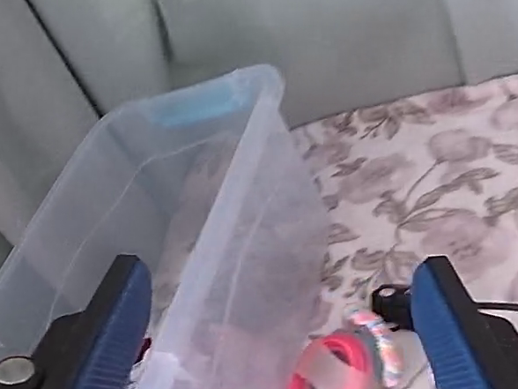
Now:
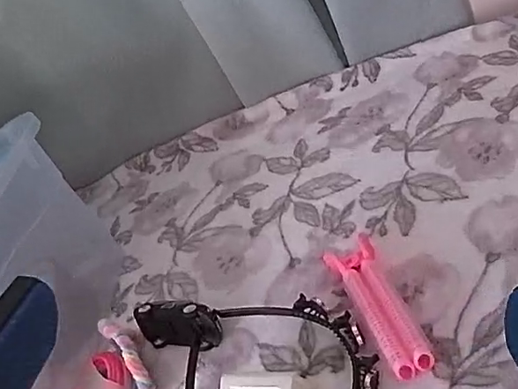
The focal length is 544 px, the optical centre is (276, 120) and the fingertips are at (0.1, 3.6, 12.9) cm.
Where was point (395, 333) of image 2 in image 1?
out of view
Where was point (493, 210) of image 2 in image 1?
out of view
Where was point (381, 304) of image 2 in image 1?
out of view
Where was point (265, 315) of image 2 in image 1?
[512, 310]
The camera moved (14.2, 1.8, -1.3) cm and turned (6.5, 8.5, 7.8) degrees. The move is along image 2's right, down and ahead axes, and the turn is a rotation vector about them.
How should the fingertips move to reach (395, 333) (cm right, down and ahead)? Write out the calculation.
Same point in image 1: out of view, so can't triangulate
Depth ≈ 28.1 cm
Right of the camera ≈ 6.6 cm
Down from the camera ≈ 11.8 cm
Offset = (right, down, depth) - fingertips = (6.6, 11.8, 28.1) - (0.1, 3.6, 12.9) = (6.5, 8.2, 15.2) cm
Between the fingers? no
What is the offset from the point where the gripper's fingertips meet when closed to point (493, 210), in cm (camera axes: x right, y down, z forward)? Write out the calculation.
Same point in image 1: out of view, so can't triangulate
Depth ≈ 33.1 cm
Right of the camera ≈ 14.2 cm
Down from the camera ≈ 5.8 cm
Offset = (right, down, depth) - fingertips = (14.2, 5.8, 33.1) - (0.1, 3.6, 12.9) = (14.1, 2.2, 20.2) cm
Between the fingers? no
